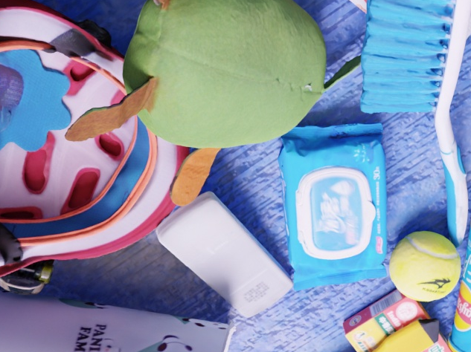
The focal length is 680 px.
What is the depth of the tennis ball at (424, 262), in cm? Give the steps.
Edges: (388, 266), (460, 266)
True span ≈ 6.7 cm
Apparent span = 460 − 388 = 72 px
Distance from the camera = focal length × true span ÷ apparent span = 680 × 6.7 ÷ 72 = 63.3 cm
